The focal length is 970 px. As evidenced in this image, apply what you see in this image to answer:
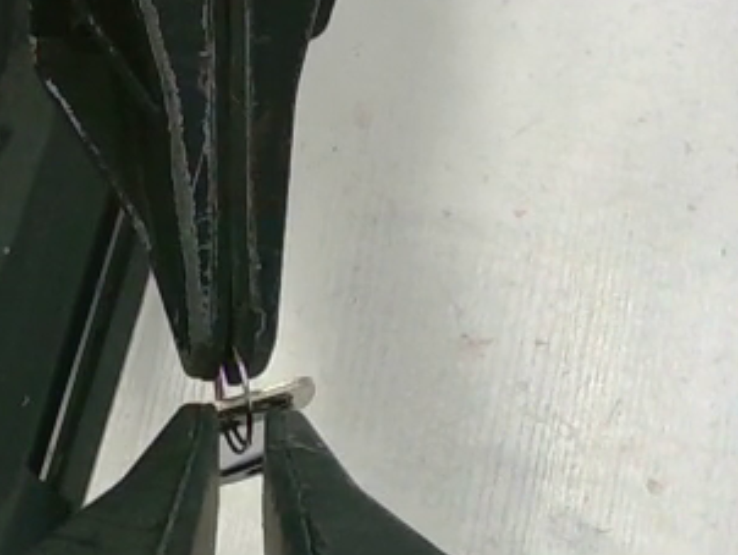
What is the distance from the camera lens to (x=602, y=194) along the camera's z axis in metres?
0.374

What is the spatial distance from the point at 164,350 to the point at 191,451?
241mm

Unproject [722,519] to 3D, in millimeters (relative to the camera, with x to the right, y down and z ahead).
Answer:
(116, 81, 331)

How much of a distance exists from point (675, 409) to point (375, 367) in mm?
104

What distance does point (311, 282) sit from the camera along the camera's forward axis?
0.364 m

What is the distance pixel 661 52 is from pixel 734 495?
17.2 cm

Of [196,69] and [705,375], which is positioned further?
[705,375]

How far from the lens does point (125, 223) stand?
0.377m

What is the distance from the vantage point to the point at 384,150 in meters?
0.383

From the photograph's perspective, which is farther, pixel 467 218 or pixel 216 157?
pixel 467 218

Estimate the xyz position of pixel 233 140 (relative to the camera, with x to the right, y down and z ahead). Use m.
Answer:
(-0.019, -0.019, 0.136)

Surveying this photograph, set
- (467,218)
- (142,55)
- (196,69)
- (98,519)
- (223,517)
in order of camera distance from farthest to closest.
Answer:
1. (467,218)
2. (223,517)
3. (142,55)
4. (196,69)
5. (98,519)

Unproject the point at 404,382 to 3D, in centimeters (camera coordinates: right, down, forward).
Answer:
(1.2, 3.8, 35.0)

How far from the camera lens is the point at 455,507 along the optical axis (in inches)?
13.14

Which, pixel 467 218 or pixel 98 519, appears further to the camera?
pixel 467 218

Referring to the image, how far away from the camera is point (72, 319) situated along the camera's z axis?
362 mm

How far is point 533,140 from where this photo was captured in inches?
15.08

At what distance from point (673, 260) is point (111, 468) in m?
0.218

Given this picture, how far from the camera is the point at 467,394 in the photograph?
0.348 metres

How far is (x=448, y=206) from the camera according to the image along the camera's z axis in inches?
14.71

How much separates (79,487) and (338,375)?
0.103 meters

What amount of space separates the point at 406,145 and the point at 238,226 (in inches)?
9.93

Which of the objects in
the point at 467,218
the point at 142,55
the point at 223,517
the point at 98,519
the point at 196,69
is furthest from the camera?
the point at 467,218
